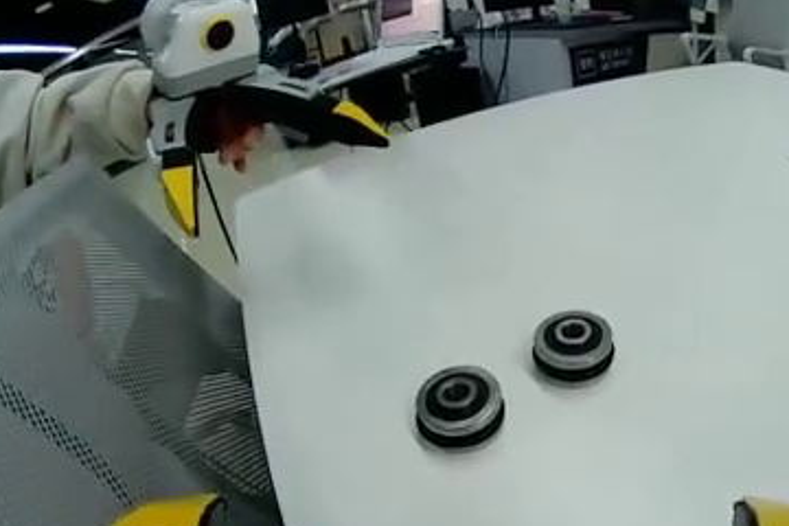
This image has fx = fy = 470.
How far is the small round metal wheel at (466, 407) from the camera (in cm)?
22.7
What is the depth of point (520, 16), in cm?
254.5
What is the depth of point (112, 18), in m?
3.571
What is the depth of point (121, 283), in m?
0.258
